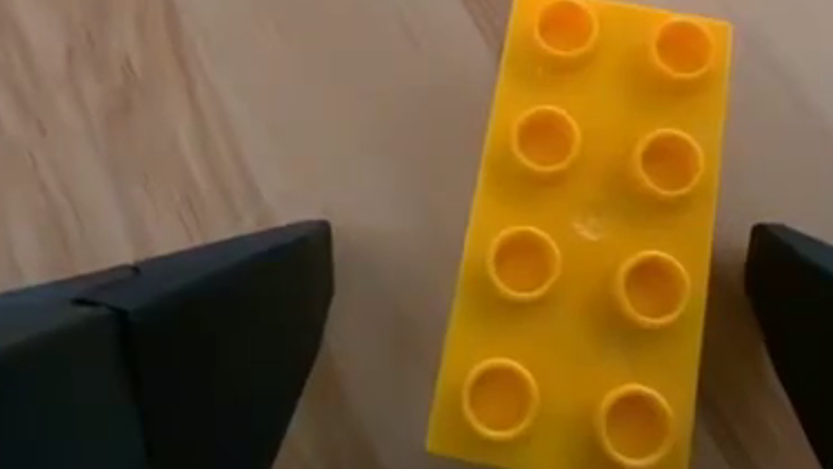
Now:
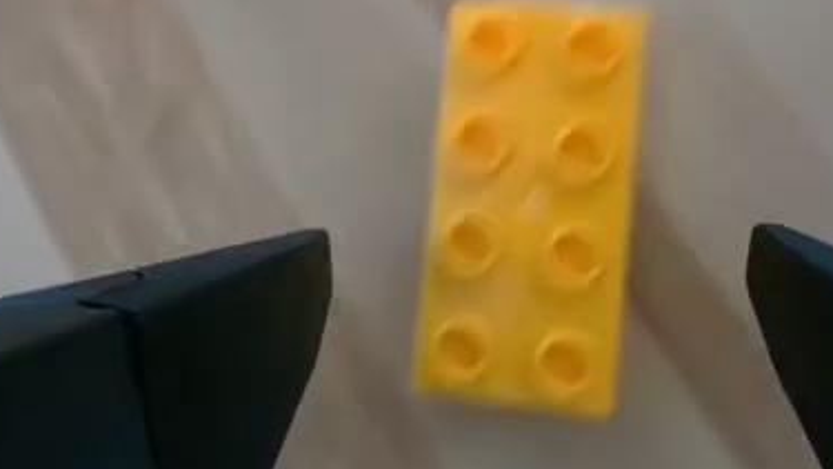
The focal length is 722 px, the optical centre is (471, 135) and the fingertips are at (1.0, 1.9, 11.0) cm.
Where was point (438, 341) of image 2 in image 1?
[471, 385]
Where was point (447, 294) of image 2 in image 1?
[486, 325]
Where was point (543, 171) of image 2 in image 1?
[616, 184]
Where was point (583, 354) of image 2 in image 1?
[657, 416]
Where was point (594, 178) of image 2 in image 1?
[679, 197]
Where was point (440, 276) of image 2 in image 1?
[480, 302]
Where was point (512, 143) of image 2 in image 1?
[580, 147]
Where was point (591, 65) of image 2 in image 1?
[679, 69]
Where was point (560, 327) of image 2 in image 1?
[630, 379]
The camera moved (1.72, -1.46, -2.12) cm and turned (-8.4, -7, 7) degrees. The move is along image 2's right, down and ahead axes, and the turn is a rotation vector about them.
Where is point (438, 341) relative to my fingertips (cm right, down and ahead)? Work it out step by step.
Match in image 1: (471, 385)
Lens distortion: small
With the camera's turn undone = (471, 385) rotated by (8.4, 7, -7) degrees = (581, 266)
Disparity in x = 581 − 438 = 143 px
Pixels from centre = 581 − 471 = 110 px
Depth = (focal length × move right − pixels from centre × move ahead) / disparity = (722 × 1.72 − 110 × (-2.12)) / 143 = (1241.84 − (-233.2)) / 143 = 1475.04 / 143 = 10.3 cm
Right of the camera = (x − centre x) × depth / focal length = (438 − 471) × 10.3 / 722 = -0.5 cm
Down from the camera = (y − centre y) × depth / focal length = (341 − 135) × 10.3 / 722 = 2.9 cm
Offset = (right, down, depth) − fingertips = (-0.5, 2.9, 10.3) − (1.0, 1.9, 11.0) = (-1.5, 1.0, -0.7) cm
Between the fingers? yes
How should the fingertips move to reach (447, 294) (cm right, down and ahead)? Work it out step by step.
Match in image 1: (486, 325)
Lens distortion: small
With the camera's turn undone = (486, 325) rotated by (8.4, 7, -7) degrees = (590, 208)
Disparity in x = 590 − 447 = 143 px
Pixels from centre = 590 − 471 = 119 px
Depth = (focal length × move right − pixels from centre × move ahead) / disparity = (722 × 1.72 − 119 × (-2.12)) / 143 = (1241.84 − (-252.28)) / 143 = 1494.12 / 143 = 10.4 cm
Right of the camera = (x − centre x) × depth / focal length = (447 − 471) × 10.4 / 722 = -0.3 cm
Down from the camera = (y − centre y) × depth / focal length = (294 − 135) × 10.4 / 722 = 2.3 cm
Offset = (right, down, depth) − fingertips = (-0.3, 2.3, 10.4) − (1.0, 1.9, 11.0) = (-1.3, 0.4, -0.6) cm
Between the fingers? yes
